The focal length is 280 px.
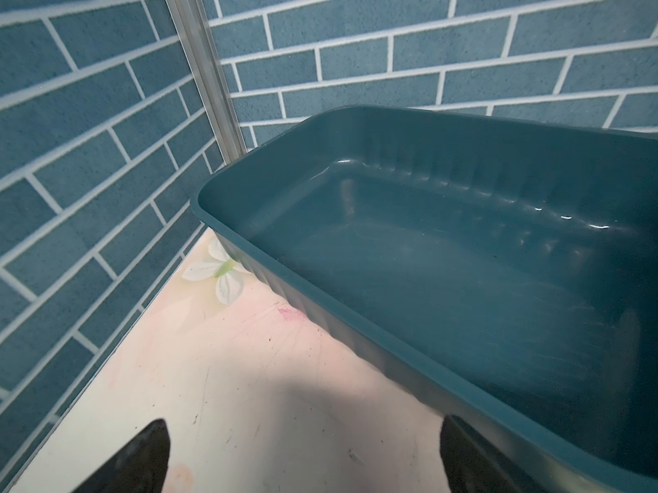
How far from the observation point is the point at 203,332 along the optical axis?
232 mm

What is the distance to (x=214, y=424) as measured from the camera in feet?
0.575

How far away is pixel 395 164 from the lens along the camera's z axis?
360 millimetres

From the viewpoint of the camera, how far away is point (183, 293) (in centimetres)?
27.0

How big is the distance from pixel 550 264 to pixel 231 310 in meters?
0.270

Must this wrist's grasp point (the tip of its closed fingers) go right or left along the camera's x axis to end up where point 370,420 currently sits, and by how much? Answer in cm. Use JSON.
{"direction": "right", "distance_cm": 3.5}

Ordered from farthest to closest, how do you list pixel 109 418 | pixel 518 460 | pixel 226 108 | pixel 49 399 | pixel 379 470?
pixel 226 108 → pixel 49 399 → pixel 109 418 → pixel 379 470 → pixel 518 460

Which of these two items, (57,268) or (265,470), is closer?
(265,470)

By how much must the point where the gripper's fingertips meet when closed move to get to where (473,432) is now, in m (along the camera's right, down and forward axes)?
(0.051, -0.008, -0.008)

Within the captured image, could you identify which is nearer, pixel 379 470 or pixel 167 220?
pixel 379 470

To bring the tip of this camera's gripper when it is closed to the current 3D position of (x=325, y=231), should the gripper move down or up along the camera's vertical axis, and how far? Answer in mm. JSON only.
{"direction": "up", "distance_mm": 72}

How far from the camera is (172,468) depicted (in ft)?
0.515

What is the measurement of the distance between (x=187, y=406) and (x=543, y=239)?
317mm

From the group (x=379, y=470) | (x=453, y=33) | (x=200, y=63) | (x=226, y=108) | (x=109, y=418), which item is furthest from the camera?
(x=226, y=108)

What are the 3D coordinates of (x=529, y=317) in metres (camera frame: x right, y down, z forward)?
(0.140, 0.048, 0.206)

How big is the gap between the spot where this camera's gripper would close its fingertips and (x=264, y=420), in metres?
0.105

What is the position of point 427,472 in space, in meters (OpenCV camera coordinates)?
(0.054, 0.116, 0.148)

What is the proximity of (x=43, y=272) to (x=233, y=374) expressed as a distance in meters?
0.195

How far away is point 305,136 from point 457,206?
0.190 metres

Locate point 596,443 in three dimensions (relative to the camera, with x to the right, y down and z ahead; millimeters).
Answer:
(137, 95, 149)

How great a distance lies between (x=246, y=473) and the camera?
0.153m

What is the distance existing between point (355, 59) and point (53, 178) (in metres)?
0.353

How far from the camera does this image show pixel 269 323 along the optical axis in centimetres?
23.1

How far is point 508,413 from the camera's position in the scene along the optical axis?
0.334 feet

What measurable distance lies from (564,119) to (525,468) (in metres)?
0.393

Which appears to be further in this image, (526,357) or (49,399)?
(49,399)

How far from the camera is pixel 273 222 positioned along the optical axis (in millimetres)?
327
